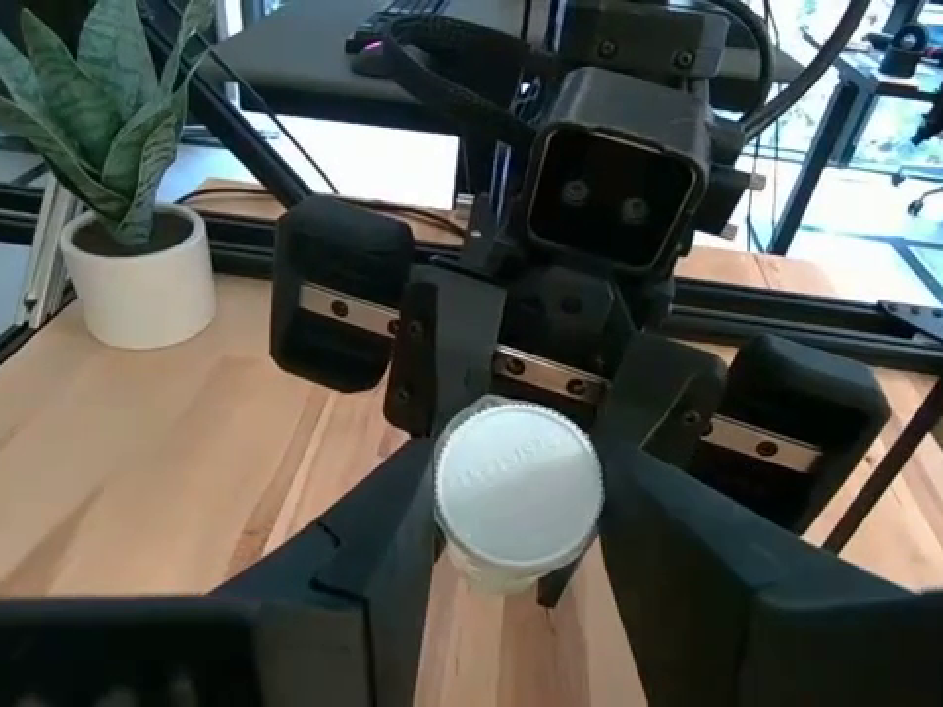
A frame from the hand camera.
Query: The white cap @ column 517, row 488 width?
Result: 27 millimeters
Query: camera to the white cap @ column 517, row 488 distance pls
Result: 96 millimeters
